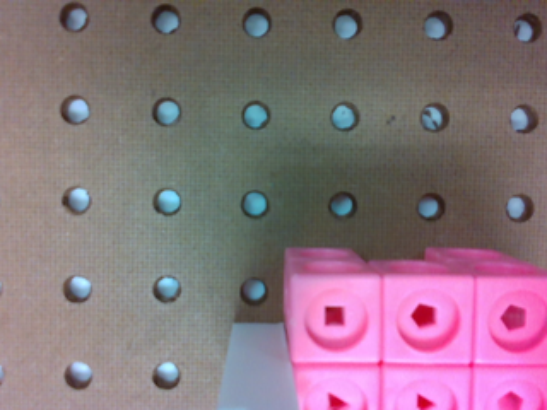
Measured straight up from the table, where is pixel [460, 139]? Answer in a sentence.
Its height is 0 mm.
